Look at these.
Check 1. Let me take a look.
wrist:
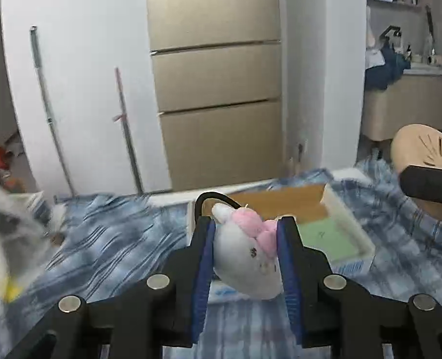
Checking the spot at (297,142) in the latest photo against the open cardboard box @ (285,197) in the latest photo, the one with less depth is the open cardboard box @ (285,197) in the latest photo.
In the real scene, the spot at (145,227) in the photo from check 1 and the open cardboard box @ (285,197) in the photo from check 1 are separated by 25.1 centimetres, point to point.
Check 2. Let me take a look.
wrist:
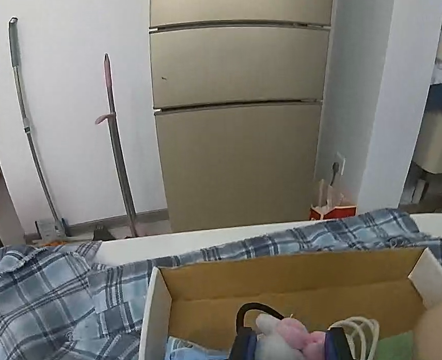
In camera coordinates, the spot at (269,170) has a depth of 107.7 centimetres.
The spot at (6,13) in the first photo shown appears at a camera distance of 119.6 centimetres.
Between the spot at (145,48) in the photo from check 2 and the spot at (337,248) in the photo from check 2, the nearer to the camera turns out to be the spot at (337,248) in the photo from check 2.
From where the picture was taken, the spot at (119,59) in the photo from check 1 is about 149.2 centimetres away.
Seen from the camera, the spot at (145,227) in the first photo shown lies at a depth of 51.1 centimetres.
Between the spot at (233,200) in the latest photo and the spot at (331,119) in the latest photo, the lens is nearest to the spot at (233,200) in the latest photo.
